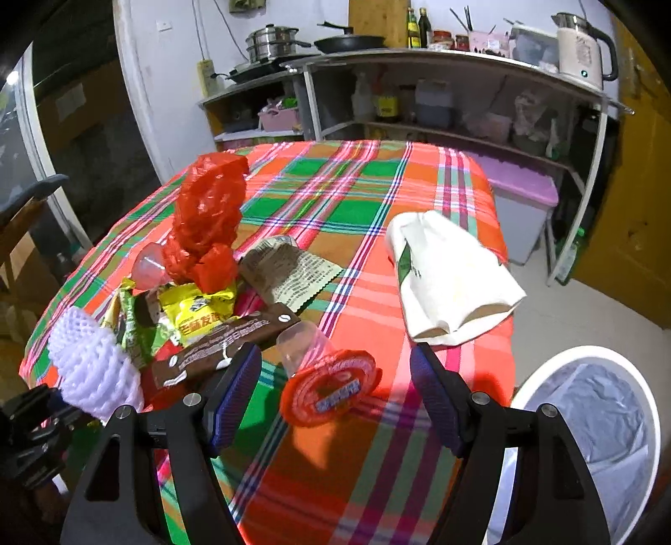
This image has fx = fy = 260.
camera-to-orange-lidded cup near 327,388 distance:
10 centimetres
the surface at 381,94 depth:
90 centimetres
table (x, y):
336,197
